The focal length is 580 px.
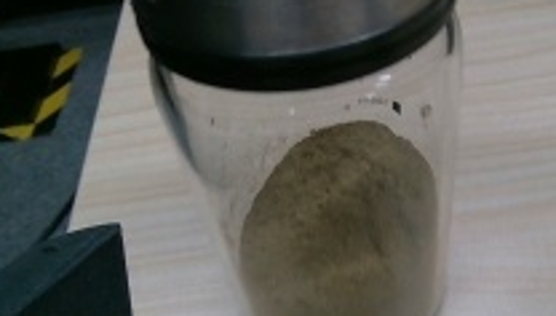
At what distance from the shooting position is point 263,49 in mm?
102

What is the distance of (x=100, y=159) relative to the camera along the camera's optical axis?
248mm

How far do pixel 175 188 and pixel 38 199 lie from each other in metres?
1.057

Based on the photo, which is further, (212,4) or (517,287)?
(517,287)

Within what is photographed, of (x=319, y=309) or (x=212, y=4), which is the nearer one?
(x=212, y=4)

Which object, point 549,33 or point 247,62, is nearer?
point 247,62

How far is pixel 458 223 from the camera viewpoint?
19.4 cm

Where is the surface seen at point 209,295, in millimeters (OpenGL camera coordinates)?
(-21, -45, -189)

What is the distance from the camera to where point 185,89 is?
0.116 m

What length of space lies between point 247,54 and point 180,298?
111 mm

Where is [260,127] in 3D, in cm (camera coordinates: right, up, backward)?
(-0.3, 0.6, -11.4)

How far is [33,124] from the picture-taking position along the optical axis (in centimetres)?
134.5

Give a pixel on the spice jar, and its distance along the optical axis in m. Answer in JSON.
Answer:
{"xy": [308, 132], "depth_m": 0.112}

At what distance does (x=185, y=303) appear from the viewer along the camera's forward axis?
0.618 ft

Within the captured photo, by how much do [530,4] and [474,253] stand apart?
16.8 cm

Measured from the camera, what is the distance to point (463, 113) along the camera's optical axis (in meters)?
0.235

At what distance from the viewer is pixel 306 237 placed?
0.424 ft

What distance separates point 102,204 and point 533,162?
0.535 ft
